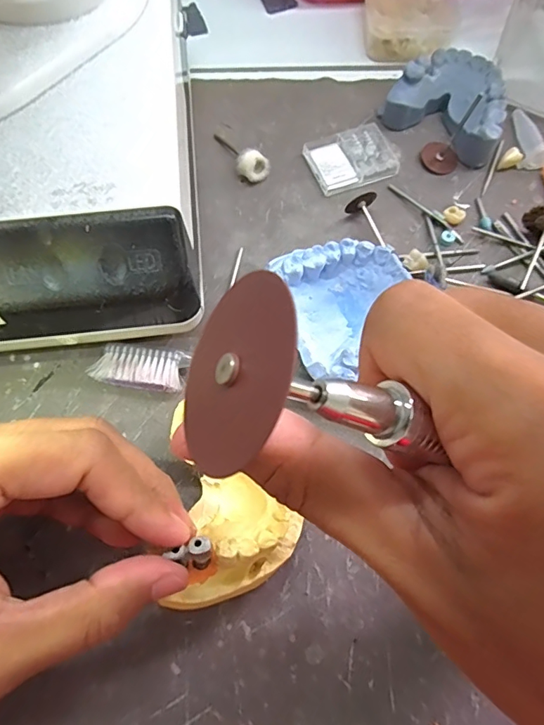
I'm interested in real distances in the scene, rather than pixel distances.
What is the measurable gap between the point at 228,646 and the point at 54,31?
0.256 meters

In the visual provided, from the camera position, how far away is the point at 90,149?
0.184m

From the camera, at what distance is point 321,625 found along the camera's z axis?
0.183m

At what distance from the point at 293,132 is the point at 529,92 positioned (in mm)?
142

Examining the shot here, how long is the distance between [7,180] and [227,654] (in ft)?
0.644

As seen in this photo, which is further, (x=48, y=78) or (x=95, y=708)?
(x=48, y=78)

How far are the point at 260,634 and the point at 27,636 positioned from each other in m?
0.085

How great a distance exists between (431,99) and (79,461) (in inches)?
10.57

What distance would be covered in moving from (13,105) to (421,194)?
19.9 centimetres

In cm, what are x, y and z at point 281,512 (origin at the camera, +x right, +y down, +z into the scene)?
(0.3, 5.4, 17.2)

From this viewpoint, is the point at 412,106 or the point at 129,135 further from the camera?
the point at 412,106

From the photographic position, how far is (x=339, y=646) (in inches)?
7.11

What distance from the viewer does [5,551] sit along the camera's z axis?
0.192 meters

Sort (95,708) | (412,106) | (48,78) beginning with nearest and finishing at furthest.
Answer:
(95,708) → (48,78) → (412,106)

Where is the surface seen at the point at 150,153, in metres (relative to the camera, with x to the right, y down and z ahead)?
(-0.048, -0.082, 0.187)

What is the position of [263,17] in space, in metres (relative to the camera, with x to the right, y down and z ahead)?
(-0.005, -0.231, 0.320)

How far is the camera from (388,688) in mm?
176

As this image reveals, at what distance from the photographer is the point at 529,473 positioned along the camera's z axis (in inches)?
2.85

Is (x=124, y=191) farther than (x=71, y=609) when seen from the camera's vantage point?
Yes

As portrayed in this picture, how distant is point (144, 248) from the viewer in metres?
0.175

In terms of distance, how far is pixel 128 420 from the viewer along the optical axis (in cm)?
21.4

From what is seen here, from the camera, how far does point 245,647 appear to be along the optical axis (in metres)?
0.180

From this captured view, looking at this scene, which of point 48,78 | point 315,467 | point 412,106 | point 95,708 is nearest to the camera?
point 315,467
